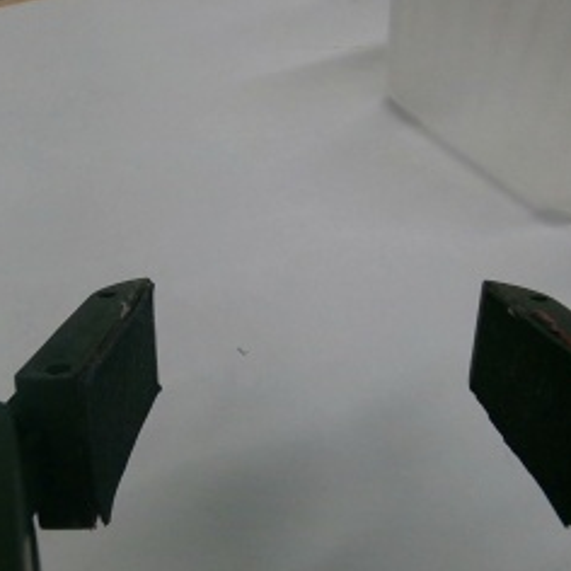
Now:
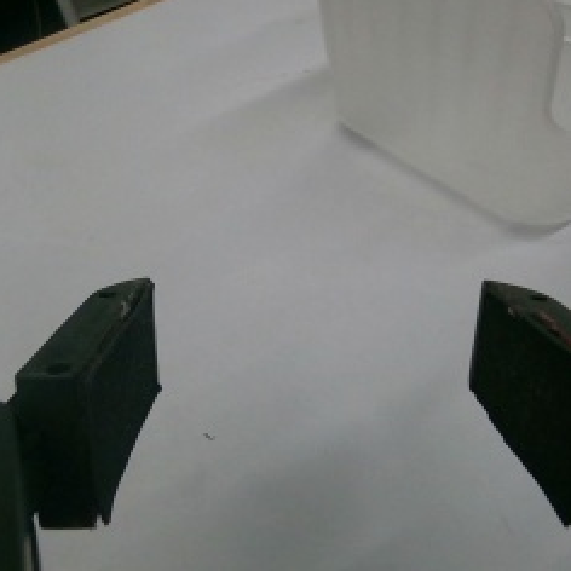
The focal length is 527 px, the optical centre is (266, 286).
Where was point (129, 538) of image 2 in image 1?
[162, 431]
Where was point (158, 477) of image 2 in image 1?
[192, 384]
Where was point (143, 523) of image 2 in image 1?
[176, 421]
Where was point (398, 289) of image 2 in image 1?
[428, 251]
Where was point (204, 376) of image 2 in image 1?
[241, 303]
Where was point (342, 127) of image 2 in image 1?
[388, 102]
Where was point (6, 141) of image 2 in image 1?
[58, 68]
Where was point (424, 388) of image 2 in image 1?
[445, 339]
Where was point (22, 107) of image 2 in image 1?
[76, 39]
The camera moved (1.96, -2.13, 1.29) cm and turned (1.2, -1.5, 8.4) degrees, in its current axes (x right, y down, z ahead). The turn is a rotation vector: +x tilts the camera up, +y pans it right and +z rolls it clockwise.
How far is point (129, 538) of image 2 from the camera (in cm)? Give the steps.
In image 1: (162, 431)
Lens distortion: small
Corrected for the turn = (162, 431) rotated by (-1.2, 1.5, -8.4) degrees = (199, 455)
Shift in y = 455 - 538 = -83 px
Pixels from centre = 455 - 286 = 169 px
Depth = (focal length · move down - pixels from centre · move ahead) / shift = (527 · (-2.13) - 169 · 1.29) / (-83) = (-1122.51 - 218.01) / (-83) = -1340.52 / (-83) = 16.2 cm
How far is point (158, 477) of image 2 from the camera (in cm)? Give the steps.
In image 1: (192, 384)
Lens distortion: small
Corrected for the turn = (192, 384) rotated by (-1.2, 1.5, -8.4) degrees = (222, 404)
Shift in y = 404 - 477 = -73 px
Pixels from centre = 404 - 286 = 118 px
Depth = (focal length · move down - pixels from centre · move ahead) / shift = (527 · (-2.13) - 118 · 1.29) / (-73) = (-1122.51 - 152.22) / (-73) = -1274.73 / (-73) = 17.5 cm
